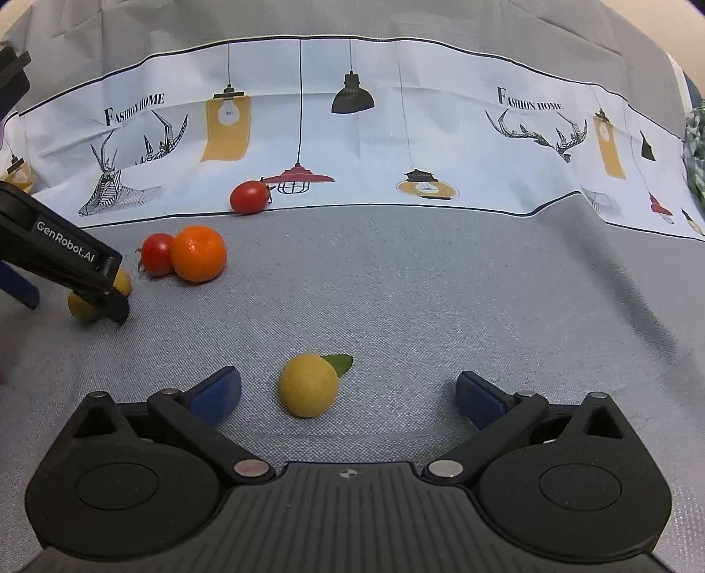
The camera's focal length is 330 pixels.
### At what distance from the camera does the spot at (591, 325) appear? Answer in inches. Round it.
7 inches

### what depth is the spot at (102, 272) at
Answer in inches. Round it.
5 inches

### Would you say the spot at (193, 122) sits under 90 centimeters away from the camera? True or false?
true

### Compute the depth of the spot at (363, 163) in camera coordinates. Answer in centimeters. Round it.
36 centimeters

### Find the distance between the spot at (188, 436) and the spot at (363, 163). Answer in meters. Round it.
0.35 meters

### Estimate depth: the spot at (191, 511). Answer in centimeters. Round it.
4 centimeters

